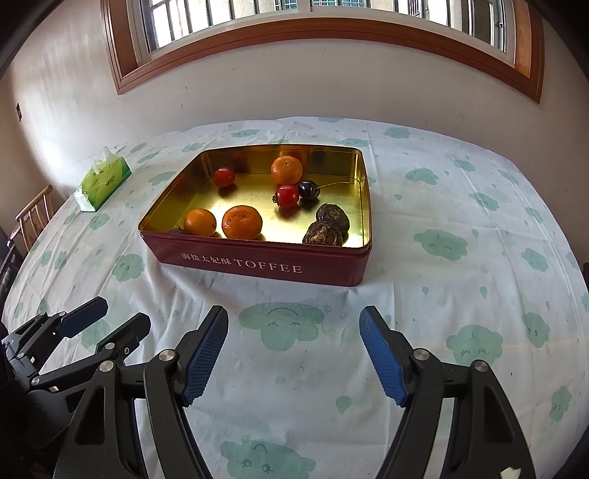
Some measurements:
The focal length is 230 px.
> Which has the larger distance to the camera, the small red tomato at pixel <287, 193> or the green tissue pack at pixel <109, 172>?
The green tissue pack.
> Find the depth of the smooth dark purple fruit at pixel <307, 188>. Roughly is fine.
27 centimeters.
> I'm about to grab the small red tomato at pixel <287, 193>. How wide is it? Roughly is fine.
3 centimeters.
